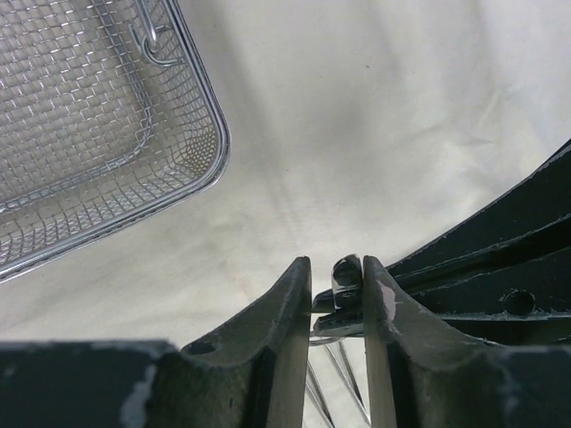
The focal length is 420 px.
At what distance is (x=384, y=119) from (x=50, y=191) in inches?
8.97

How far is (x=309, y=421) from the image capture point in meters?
0.324

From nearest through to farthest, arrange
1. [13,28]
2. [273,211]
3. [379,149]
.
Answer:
[13,28] → [273,211] → [379,149]

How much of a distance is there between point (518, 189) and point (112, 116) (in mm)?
211

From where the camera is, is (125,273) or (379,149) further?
(379,149)

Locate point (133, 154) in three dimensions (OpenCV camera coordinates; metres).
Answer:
(-0.085, -0.034, 0.248)

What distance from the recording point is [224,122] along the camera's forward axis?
20.2 cm

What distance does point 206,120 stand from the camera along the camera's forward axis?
21.2cm

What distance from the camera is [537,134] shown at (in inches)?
16.17

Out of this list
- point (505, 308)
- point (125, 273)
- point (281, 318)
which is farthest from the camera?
point (125, 273)

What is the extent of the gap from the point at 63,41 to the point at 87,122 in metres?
0.041

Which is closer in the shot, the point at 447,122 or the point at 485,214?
the point at 485,214

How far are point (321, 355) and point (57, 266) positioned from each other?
18.9 centimetres

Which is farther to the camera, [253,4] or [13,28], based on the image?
[253,4]

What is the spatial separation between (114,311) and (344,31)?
240 millimetres

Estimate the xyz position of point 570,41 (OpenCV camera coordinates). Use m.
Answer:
(0.314, -0.191, 0.418)

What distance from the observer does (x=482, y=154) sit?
1.233 ft

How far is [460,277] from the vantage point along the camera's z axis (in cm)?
13.7

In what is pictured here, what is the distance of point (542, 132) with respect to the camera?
414 millimetres

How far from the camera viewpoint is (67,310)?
245mm

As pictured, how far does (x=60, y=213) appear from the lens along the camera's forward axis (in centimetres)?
23.6

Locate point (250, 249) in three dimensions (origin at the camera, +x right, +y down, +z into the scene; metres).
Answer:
(-0.022, 0.024, 0.286)

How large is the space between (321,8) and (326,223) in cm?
15.2
